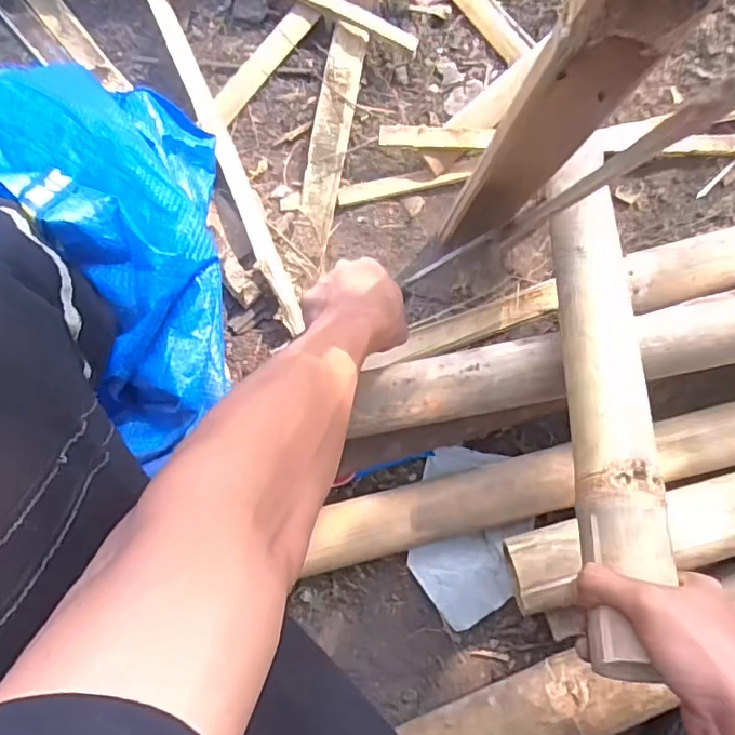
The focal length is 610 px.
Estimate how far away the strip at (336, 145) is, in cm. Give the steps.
Edge pixels: (351, 25), (307, 254)
True size ≈ 26.3 cm
Size in pixels = √((351 - 307)² + (254 - 25)²) = 233 px
Depth = focal length × true size / size in pixels = 610 × 26.3 / 233 = 68.9 cm
